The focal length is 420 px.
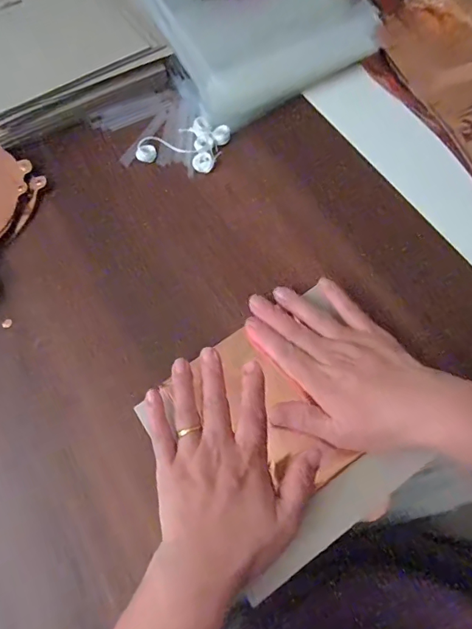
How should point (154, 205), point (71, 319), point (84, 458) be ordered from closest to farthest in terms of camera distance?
point (84, 458), point (71, 319), point (154, 205)

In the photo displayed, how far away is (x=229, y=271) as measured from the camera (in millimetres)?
391

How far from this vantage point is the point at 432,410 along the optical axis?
0.283 metres

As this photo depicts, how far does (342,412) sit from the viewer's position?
0.303 metres

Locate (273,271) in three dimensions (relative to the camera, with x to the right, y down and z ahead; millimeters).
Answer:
(34, -39, 387)

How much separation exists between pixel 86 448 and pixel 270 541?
159 mm

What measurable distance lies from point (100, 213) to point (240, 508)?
0.977 ft

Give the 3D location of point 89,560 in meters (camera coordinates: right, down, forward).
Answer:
(-0.105, 0.177, 0.304)

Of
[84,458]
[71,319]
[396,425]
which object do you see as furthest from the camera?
[71,319]

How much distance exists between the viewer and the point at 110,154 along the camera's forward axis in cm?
43.5

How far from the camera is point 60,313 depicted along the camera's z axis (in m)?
0.377

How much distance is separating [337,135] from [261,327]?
0.771ft

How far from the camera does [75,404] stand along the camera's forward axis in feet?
1.140

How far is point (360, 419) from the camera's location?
0.299m

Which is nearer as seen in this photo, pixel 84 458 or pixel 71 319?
pixel 84 458

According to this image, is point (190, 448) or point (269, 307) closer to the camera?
point (190, 448)

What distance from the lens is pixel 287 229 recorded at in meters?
0.406

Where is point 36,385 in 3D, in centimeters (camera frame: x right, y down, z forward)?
(-16.8, 5.9, 35.5)

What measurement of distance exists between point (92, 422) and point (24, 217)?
0.699ft

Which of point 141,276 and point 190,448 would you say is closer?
point 190,448

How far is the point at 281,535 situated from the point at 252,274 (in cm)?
21.4

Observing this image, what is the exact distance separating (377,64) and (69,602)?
0.579m

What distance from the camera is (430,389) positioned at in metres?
0.287
